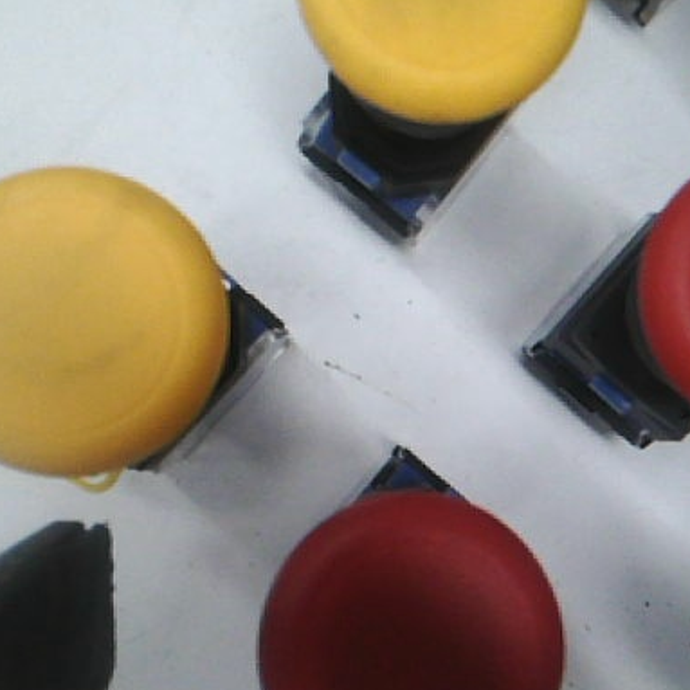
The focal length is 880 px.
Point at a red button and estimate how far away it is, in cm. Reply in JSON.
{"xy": [411, 649], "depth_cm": 10.9}
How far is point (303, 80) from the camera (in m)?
0.185
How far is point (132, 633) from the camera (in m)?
0.177
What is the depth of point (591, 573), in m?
0.184
